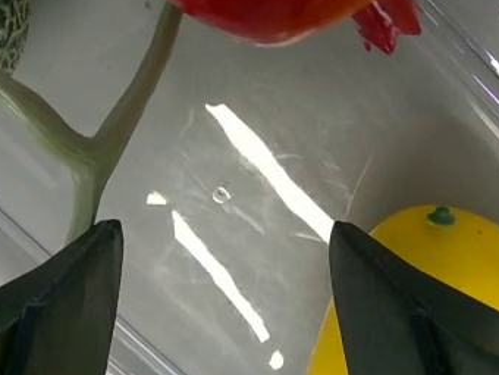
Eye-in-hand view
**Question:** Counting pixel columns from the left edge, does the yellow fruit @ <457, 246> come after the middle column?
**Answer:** yes

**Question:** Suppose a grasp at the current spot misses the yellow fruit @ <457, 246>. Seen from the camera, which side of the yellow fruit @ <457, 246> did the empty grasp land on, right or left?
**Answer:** left

